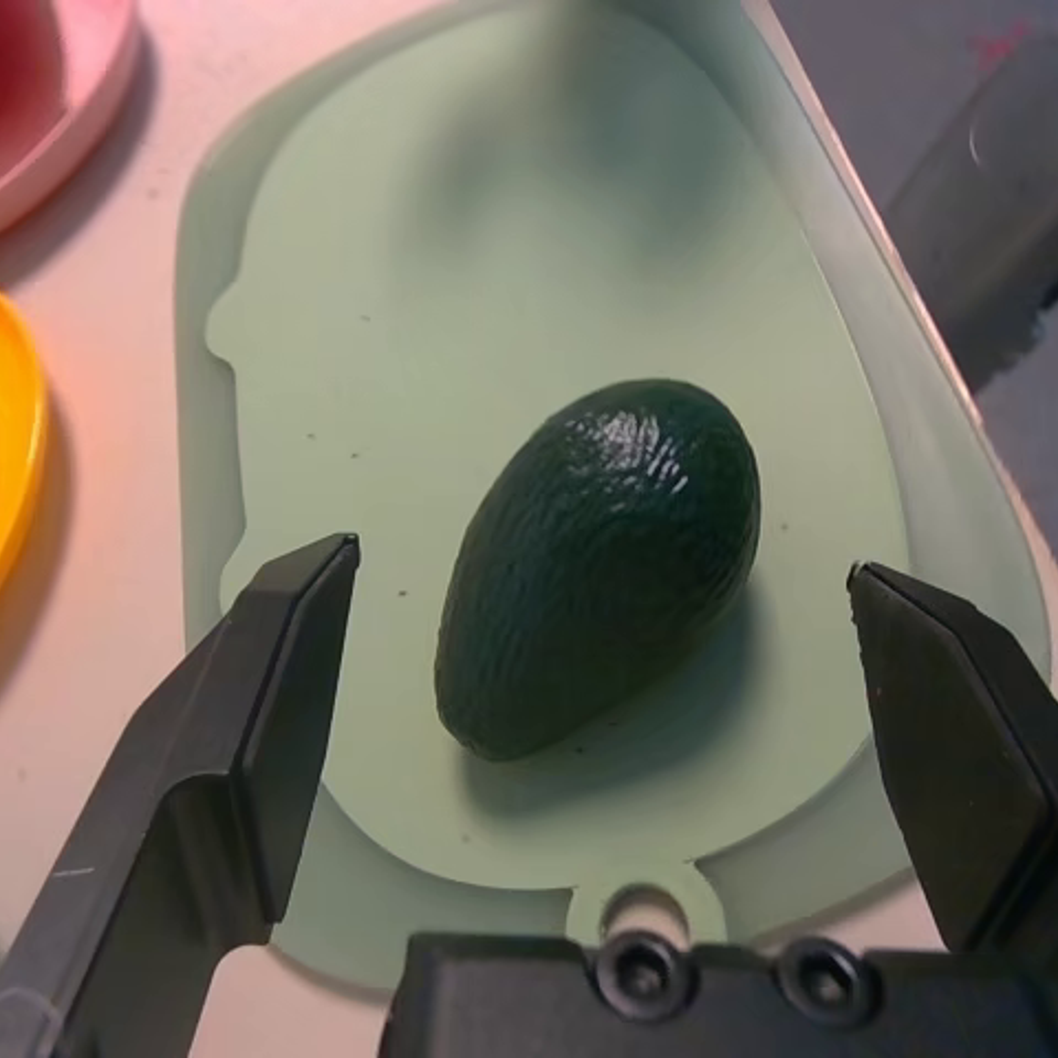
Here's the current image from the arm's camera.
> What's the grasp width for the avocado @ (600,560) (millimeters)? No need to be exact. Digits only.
52
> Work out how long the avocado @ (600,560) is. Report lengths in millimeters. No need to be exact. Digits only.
90
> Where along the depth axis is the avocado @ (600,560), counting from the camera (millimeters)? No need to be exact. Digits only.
164
